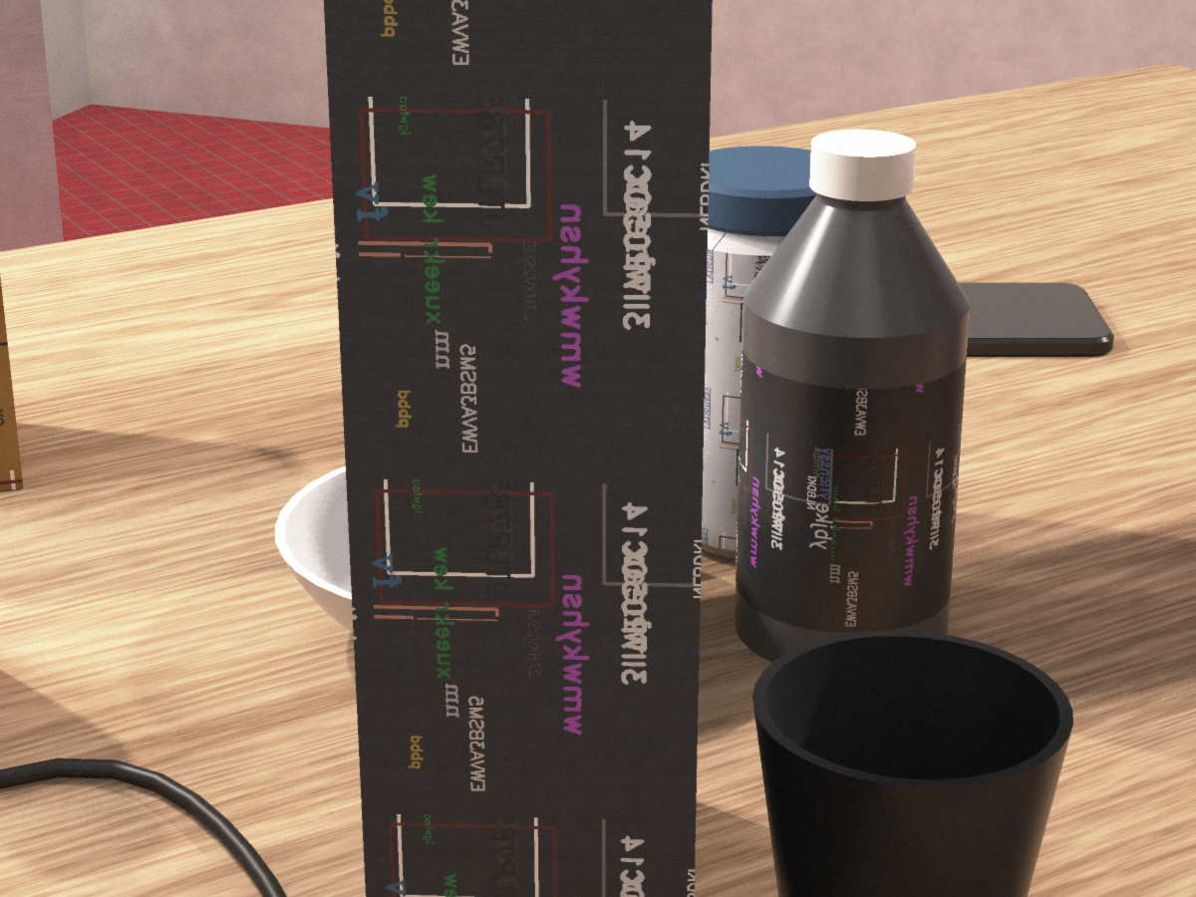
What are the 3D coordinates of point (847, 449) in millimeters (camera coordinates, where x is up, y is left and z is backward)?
(0, -72, -649)

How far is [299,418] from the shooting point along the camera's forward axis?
0.869 m

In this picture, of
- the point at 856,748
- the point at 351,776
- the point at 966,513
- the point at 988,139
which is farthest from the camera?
the point at 988,139

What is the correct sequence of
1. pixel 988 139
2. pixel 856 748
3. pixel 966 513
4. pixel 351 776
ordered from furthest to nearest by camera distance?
pixel 988 139 > pixel 966 513 > pixel 351 776 > pixel 856 748

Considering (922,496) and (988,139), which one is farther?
(988,139)

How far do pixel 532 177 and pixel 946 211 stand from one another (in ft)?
2.631

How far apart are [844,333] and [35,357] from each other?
0.423 m

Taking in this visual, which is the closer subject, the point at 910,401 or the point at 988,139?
the point at 910,401

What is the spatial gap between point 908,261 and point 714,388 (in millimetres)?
104

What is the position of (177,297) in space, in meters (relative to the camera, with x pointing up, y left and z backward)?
(0.067, 0.187, -1.002)

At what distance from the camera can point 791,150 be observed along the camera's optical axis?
0.743 m

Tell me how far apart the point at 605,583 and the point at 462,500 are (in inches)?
1.09

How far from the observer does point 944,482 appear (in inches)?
26.23

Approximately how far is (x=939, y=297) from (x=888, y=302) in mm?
18

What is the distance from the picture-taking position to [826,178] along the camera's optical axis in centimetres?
64.1

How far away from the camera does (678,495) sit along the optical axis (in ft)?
1.203

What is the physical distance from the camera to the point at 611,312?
35.5 cm

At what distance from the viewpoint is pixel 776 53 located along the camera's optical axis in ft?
14.567

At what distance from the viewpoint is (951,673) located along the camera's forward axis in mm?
538

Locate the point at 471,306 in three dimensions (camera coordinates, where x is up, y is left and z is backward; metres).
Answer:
(0.022, 0.020, -0.356)

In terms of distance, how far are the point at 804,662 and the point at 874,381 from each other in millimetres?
132

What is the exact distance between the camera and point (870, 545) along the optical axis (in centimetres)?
66.0

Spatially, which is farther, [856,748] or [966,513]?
[966,513]
